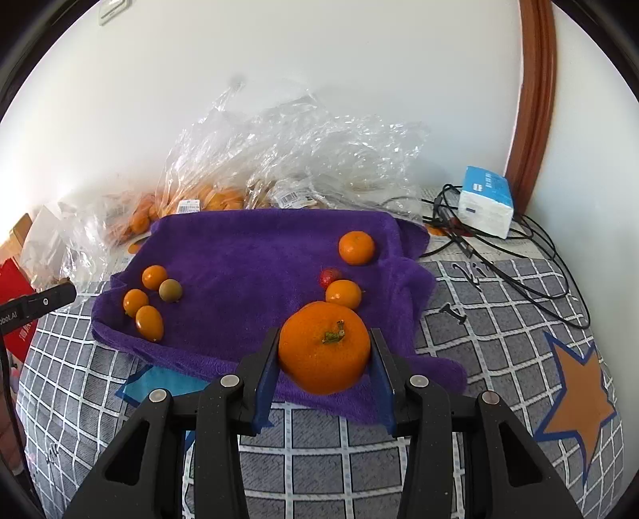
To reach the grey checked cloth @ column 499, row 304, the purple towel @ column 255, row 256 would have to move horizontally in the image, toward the right.
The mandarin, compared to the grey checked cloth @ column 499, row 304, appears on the left side in the image.
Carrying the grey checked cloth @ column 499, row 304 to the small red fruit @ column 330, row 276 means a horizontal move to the left in the frame.
